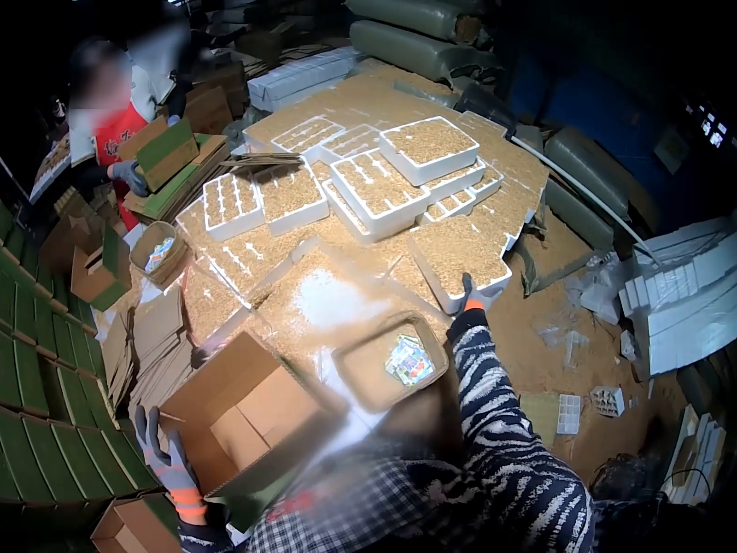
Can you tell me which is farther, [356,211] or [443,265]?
[356,211]

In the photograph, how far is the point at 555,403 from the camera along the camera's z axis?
123.7 cm

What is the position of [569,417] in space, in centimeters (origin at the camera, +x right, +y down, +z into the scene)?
(119.3, 83.0, 119.7)

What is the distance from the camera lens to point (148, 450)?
26.3 centimetres

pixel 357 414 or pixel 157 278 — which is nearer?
pixel 357 414

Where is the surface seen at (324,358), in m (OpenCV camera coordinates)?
(-0.116, 0.218, 0.723)

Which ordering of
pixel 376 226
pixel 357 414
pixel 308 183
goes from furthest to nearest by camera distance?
pixel 308 183 → pixel 376 226 → pixel 357 414

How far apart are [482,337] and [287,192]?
65.0cm

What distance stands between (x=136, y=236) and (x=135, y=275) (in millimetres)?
241

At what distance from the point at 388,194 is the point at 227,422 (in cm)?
67.8

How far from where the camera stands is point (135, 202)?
2.666 feet

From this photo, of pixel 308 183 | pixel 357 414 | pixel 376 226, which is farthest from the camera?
pixel 308 183

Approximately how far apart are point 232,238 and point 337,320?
0.417 meters

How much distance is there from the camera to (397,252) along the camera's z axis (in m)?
0.791

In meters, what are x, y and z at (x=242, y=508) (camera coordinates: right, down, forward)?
(-0.273, 0.536, 0.434)

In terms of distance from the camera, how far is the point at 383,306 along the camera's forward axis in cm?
77.7

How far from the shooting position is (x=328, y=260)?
860 mm

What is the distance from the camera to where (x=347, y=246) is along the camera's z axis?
778 mm

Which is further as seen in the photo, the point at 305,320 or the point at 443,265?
the point at 305,320

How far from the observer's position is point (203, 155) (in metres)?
0.895

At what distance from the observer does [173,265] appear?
759 millimetres

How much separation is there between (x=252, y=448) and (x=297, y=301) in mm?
435

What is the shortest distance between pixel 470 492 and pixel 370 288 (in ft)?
1.999
